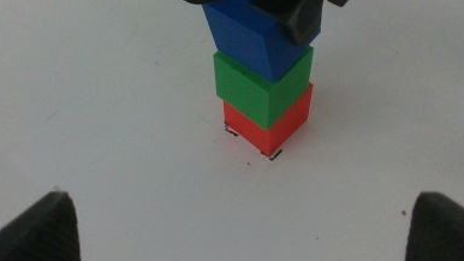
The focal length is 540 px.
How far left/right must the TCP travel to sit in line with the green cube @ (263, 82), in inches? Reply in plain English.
To line the gripper up with the green cube @ (263, 82), it needs to move 1.1 in to the right.
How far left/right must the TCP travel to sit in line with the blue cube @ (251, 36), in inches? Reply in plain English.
To line the gripper up with the blue cube @ (251, 36), it needs to move 0.6 in to the right.
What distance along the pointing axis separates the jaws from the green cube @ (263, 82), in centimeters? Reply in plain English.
The approach-axis offset between the TCP and the green cube @ (263, 82) is 24.8 cm.
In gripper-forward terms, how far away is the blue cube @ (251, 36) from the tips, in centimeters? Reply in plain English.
Along the tool axis, the blue cube @ (251, 36) sits beyond the tool tip by 21.4 cm.
